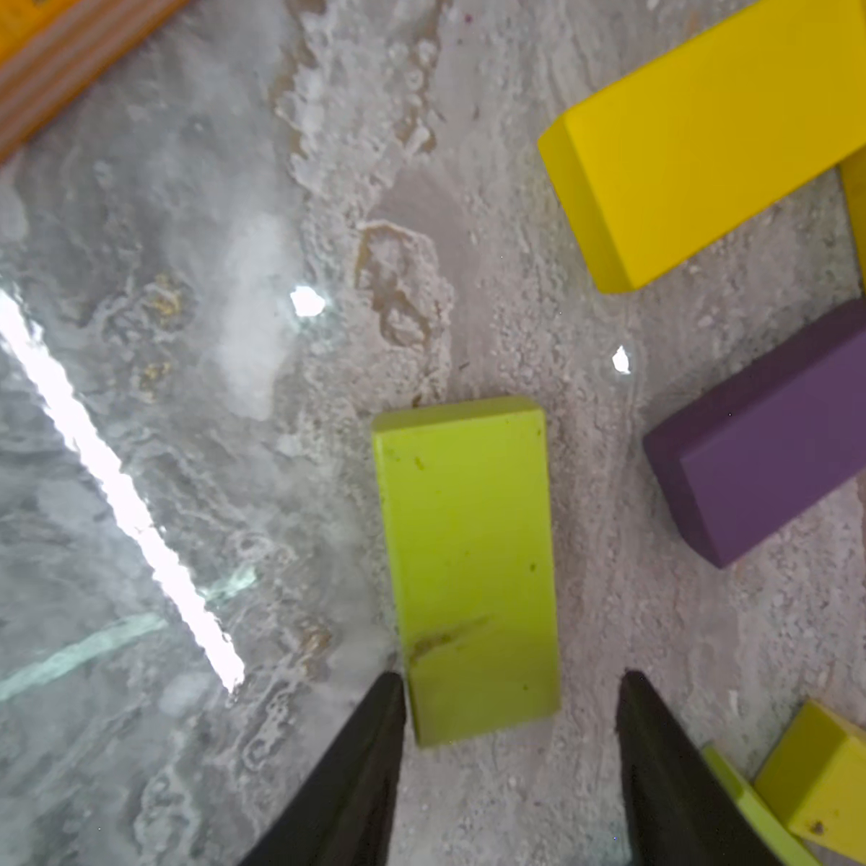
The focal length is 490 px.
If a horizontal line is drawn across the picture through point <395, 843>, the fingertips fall above it.
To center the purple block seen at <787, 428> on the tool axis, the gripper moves 57 mm to the right and 42 mm up.
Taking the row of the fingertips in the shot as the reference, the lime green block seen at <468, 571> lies above it.
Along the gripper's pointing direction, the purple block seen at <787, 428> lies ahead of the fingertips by 27 mm.
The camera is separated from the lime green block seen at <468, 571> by 88 mm.
